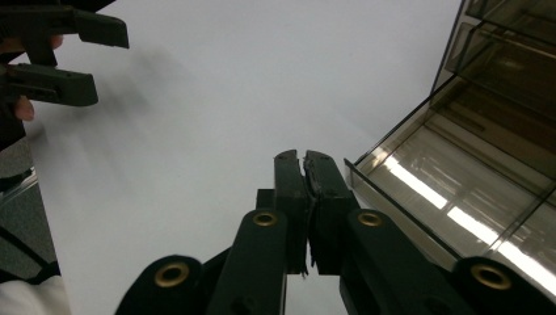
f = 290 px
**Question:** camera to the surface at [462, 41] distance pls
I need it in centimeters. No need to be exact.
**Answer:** 15

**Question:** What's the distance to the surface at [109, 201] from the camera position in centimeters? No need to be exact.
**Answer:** 22

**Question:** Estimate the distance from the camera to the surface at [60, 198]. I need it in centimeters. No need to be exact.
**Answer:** 23

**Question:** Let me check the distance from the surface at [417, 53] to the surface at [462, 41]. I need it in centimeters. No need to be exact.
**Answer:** 9

